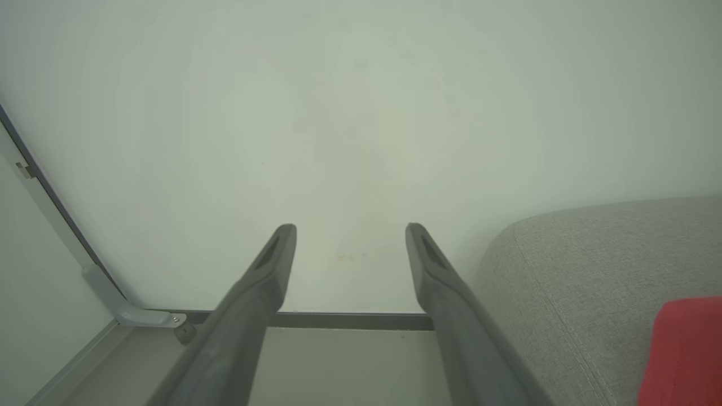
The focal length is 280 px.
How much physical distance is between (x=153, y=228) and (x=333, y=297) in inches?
16.97

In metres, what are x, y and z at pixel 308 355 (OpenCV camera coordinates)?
(-0.117, 0.299, 0.629)

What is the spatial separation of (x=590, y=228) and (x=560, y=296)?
4.54 inches

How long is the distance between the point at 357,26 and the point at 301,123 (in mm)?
156

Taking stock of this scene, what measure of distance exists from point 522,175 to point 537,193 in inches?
1.63

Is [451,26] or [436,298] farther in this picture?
[451,26]

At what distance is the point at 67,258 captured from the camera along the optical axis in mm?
629

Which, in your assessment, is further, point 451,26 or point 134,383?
point 134,383

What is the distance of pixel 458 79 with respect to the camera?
37.3 cm

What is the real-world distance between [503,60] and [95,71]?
25.48 inches

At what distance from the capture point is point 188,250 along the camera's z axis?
0.632 m

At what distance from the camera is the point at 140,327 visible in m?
0.784

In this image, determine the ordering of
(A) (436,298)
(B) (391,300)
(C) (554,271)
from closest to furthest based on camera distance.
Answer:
(A) (436,298), (C) (554,271), (B) (391,300)

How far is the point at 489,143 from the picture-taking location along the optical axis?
407 mm

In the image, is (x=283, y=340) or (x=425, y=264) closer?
(x=425, y=264)

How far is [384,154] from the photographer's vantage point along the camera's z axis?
443mm

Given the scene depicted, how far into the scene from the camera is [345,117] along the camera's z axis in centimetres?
42.5

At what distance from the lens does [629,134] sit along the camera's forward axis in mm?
366

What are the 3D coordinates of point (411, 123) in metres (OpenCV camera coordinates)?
(0.076, -0.151, 0.413)

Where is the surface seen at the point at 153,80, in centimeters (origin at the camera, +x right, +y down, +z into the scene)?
(-33.9, -23.6, 44.4)

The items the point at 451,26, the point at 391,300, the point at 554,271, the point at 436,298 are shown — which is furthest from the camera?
the point at 391,300

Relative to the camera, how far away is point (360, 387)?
548mm

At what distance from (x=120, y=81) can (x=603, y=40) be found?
716 millimetres
